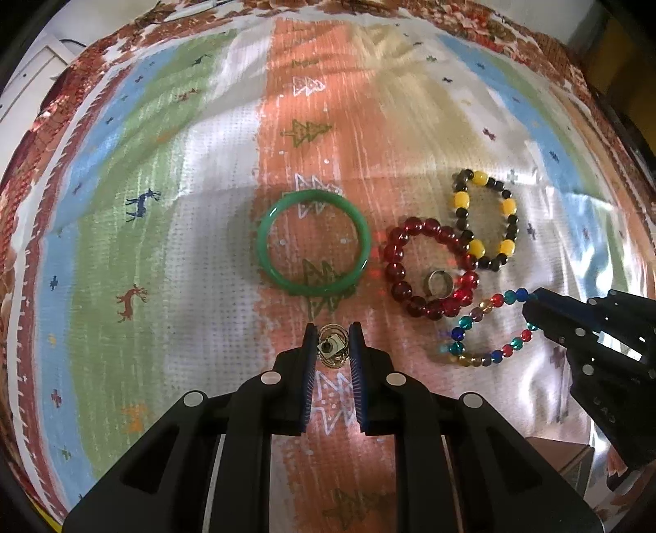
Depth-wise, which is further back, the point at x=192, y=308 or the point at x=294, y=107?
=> The point at x=294, y=107.
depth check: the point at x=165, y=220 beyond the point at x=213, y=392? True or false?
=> True.
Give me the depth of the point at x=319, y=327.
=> About 14.3 centimeters.
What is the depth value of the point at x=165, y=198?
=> About 16.0 centimeters.
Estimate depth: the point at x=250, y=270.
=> About 15.1 centimeters.
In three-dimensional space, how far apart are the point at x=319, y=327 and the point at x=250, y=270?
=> About 5.5 centimeters.
